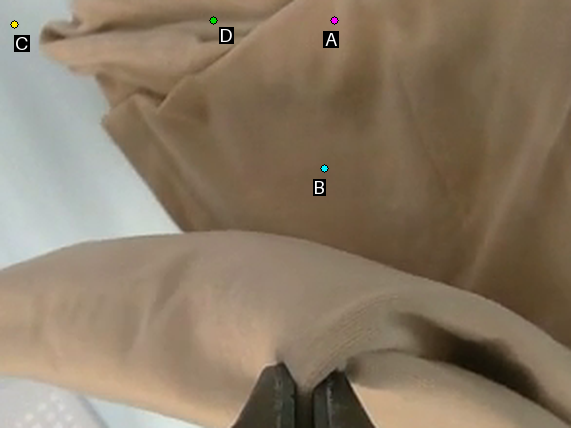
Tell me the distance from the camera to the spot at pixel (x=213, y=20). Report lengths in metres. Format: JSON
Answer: {"result_m": 0.301}
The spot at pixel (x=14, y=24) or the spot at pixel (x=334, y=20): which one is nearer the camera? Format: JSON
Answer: {"result": "spot at pixel (x=334, y=20)"}
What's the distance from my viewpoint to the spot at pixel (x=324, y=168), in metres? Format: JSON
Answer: {"result_m": 0.291}
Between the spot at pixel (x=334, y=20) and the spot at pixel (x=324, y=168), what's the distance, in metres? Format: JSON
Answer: {"result_m": 0.060}
